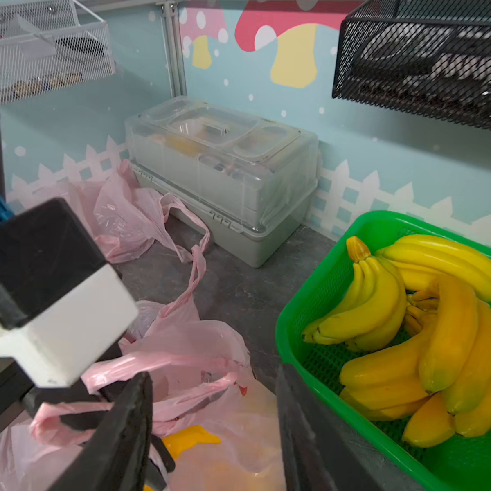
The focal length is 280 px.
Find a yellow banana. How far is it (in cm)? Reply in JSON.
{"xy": [455, 328], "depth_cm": 32.2}
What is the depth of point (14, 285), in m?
0.074
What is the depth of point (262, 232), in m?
0.497
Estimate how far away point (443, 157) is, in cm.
44.9
